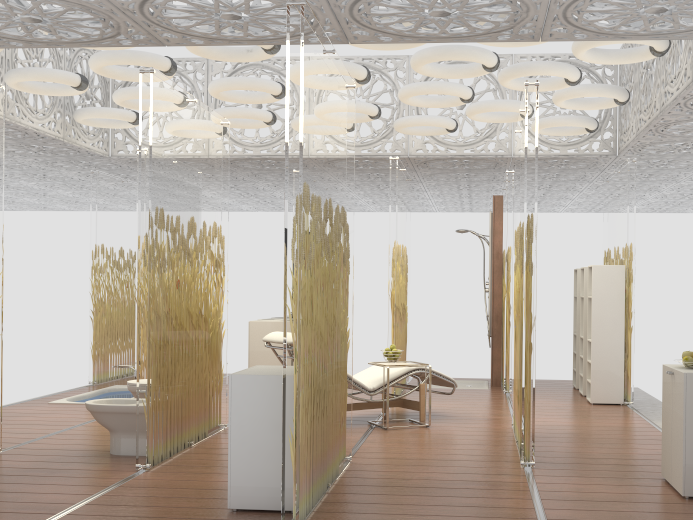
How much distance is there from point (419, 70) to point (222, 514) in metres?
4.14

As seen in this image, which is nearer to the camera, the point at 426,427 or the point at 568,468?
the point at 568,468

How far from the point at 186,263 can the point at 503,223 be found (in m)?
5.62

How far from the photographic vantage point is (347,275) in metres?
5.83

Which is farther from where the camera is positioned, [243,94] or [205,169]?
[243,94]

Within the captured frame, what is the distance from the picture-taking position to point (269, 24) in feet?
18.2

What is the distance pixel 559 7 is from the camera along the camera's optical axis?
501 cm

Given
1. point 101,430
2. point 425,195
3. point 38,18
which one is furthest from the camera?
point 425,195

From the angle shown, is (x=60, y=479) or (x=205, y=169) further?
(x=205, y=169)

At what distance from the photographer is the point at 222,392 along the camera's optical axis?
740 cm

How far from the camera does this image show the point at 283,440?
432cm

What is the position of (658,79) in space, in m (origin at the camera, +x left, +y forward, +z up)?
(-2.85, 7.99, 1.65)

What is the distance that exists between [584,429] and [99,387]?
19.4 feet

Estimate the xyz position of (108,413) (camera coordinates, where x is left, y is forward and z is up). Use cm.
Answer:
(167, 629, -108)

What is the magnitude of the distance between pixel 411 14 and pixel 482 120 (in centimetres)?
429

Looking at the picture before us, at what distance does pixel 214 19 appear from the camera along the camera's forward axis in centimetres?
541

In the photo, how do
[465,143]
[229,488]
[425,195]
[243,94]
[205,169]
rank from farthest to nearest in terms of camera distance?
[425,195] → [465,143] → [243,94] → [205,169] → [229,488]

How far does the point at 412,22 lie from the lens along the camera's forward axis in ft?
19.0

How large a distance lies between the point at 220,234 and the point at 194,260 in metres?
0.70

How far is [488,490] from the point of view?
5174 millimetres

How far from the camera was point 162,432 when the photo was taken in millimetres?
5998

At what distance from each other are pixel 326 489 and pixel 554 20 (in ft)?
10.0

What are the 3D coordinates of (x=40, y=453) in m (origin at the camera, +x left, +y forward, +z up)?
(2.17, 6.39, -1.38)
